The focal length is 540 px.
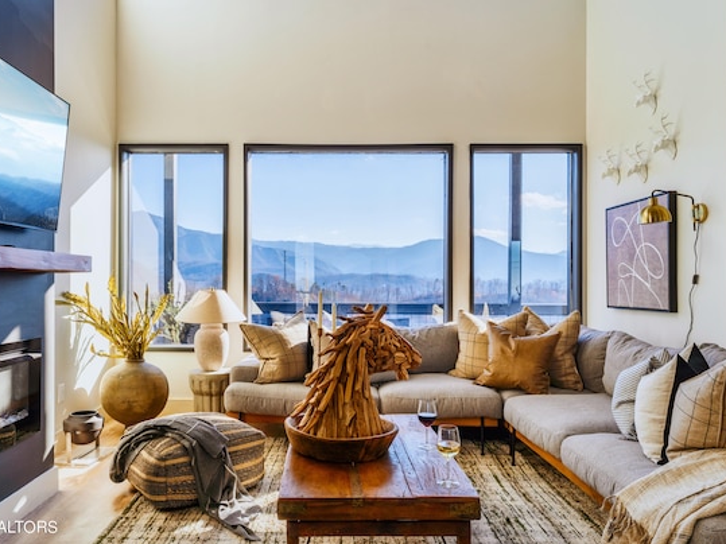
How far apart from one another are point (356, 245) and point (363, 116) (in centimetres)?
117

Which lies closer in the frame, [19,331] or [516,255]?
[19,331]

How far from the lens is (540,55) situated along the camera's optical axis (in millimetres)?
4796

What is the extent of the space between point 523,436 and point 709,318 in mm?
1287

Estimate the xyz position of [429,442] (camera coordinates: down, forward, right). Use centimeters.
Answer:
(69, 216, 27)

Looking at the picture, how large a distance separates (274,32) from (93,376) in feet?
10.9

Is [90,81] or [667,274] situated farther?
[90,81]

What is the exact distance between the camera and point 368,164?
4934mm

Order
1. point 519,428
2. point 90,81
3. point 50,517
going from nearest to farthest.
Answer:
point 50,517 < point 519,428 < point 90,81

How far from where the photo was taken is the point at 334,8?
15.7 ft

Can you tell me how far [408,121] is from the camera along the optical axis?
483 cm

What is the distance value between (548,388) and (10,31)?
384 centimetres

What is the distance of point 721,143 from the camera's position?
9.81 feet

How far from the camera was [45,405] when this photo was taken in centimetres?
298

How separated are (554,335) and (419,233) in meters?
1.65

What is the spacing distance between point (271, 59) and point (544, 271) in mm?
3138

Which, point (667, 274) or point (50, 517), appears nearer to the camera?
point (50, 517)

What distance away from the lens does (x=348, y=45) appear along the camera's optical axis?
4.79 m

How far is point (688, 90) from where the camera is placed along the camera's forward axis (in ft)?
10.7

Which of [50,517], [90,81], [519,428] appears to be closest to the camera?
[50,517]

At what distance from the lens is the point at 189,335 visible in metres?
4.88

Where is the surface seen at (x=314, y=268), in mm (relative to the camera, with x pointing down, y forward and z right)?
(-31, 4949, -446)

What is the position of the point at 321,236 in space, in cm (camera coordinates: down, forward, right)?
(-33, 496, -39)
